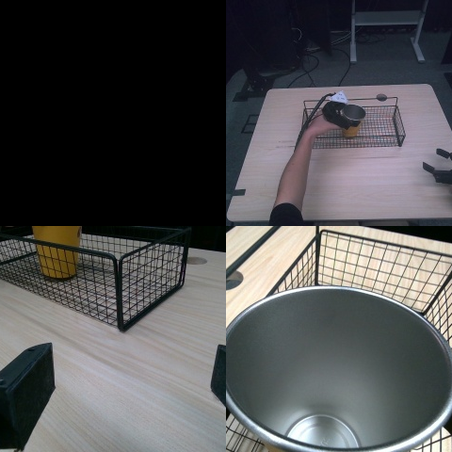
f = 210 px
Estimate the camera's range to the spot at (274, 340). Maybe 95 mm.
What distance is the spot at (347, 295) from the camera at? 97 mm.
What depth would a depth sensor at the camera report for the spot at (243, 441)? It's 154 mm away.
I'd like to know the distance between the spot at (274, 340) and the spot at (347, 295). It's about 40 mm.
